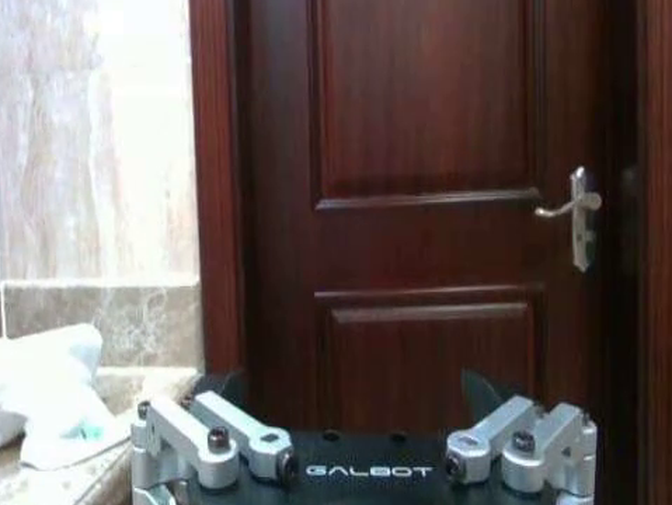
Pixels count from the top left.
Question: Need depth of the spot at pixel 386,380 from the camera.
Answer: 92.6 centimetres

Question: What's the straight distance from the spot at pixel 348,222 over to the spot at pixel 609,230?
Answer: 49.0 centimetres

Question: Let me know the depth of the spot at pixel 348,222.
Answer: 90.6 centimetres

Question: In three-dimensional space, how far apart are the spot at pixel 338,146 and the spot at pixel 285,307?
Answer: 26.3 centimetres

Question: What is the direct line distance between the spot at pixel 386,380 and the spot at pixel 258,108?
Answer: 47.9 centimetres

